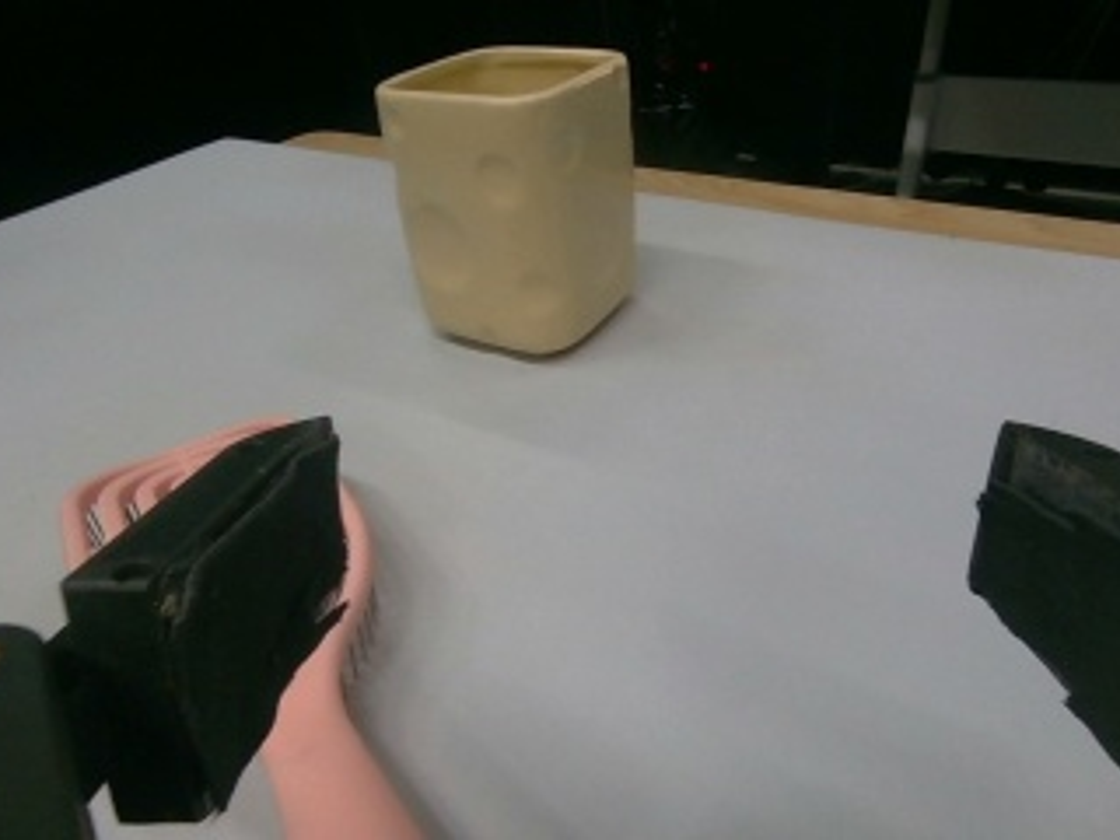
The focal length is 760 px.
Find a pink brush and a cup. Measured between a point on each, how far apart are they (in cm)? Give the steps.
Pink brush: pixel (337, 796), depth ≈ 15.9 cm
Cup: pixel (505, 127), depth ≈ 27.0 cm
Offset in the image plane ≈ 18.4 cm
Depth offset = 27.0 − 15.9 = 11.1 cm
Distance = √(offset in the image plane² + depth offset²) = √(18.4² + 11.1²) = 21.5 cm
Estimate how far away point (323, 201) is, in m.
0.52
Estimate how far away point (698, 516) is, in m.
0.25
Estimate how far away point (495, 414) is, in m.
0.30
